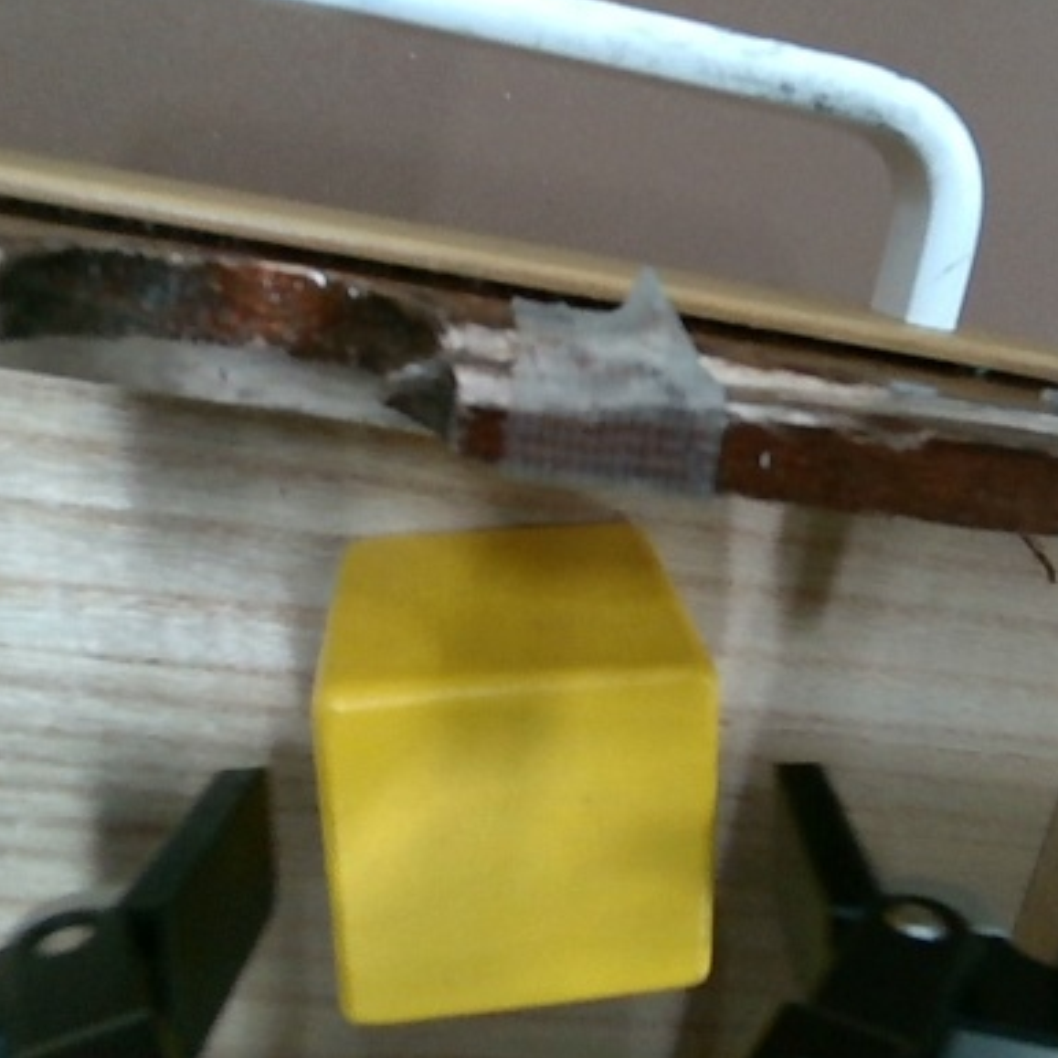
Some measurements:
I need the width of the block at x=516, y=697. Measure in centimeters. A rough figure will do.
about 5 cm
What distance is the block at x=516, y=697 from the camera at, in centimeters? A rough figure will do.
about 12 cm
